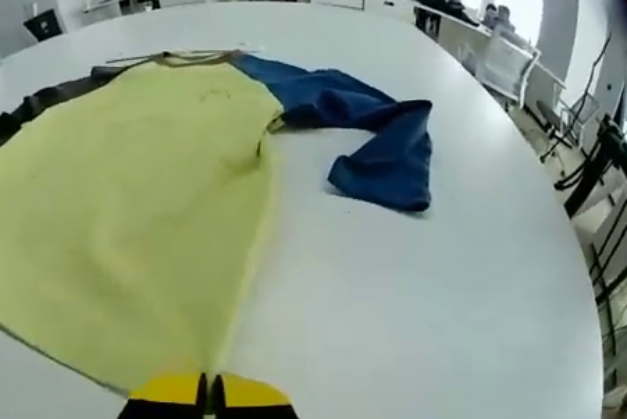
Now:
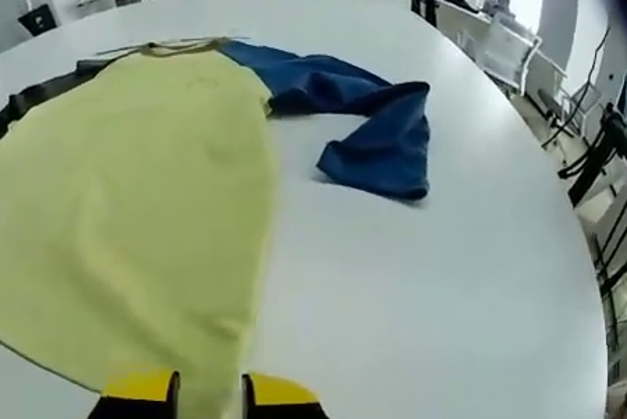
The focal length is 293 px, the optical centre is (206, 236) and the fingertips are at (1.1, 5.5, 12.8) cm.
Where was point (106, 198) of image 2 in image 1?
[119, 201]
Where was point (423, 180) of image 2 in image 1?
[425, 193]
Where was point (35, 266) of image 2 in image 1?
[48, 264]
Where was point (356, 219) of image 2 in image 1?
[363, 229]
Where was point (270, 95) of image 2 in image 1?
[282, 109]
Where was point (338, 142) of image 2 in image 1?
[347, 157]
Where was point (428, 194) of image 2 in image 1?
[430, 206]
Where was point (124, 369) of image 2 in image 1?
[141, 367]
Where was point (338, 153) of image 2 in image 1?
[347, 167]
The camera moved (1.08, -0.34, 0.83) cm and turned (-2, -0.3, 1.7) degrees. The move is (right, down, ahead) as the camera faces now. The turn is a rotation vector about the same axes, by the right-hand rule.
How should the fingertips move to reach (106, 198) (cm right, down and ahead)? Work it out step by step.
Same point in image 1: (119, 201)
Lens distortion: too large to triangulate
Depth ≈ 20.9 cm
Right of the camera ≈ -7.5 cm
Down from the camera ≈ -2.9 cm
From the fingertips = (right, down, depth) - fingertips = (-7.5, -2.9, 20.9) - (1.1, 5.5, 12.8) = (-8.6, -8.4, 8.1) cm
If I closed now, would that point be between the fingertips? no
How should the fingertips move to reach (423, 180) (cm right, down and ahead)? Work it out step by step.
Same point in image 1: (425, 193)
Lens distortion: too large to triangulate
Depth ≈ 17.0 cm
Right of the camera ≈ 16.0 cm
Down from the camera ≈ -4.2 cm
From the fingertips = (right, down, depth) - fingertips = (16.0, -4.2, 17.0) - (1.1, 5.5, 12.8) = (14.9, -9.7, 4.2) cm
If I closed now, would that point be between the fingertips? no
